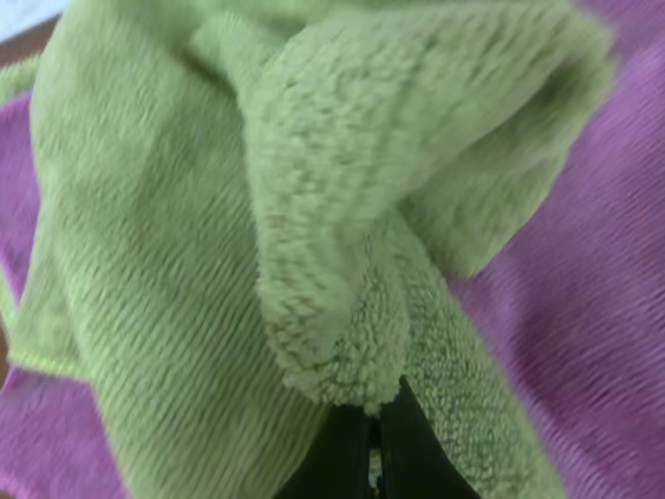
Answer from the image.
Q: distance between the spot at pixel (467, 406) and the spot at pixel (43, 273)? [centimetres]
12.0
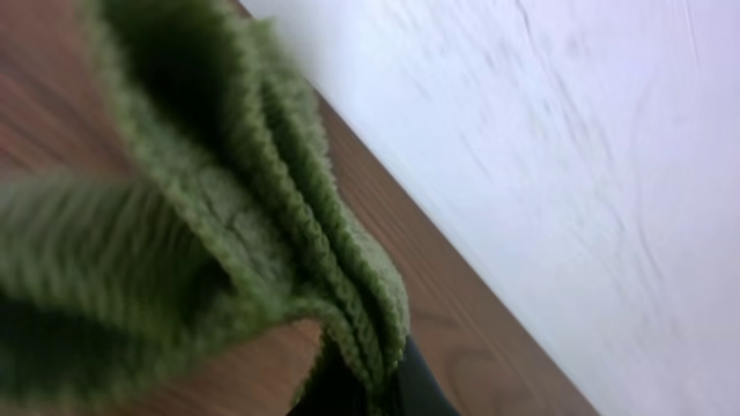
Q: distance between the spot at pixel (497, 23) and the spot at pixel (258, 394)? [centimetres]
28.5
